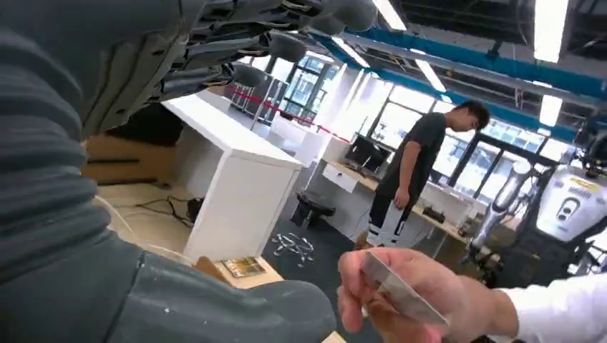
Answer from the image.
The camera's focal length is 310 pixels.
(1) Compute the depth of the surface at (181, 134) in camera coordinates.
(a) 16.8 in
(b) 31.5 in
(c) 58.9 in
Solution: (b) 31.5 in
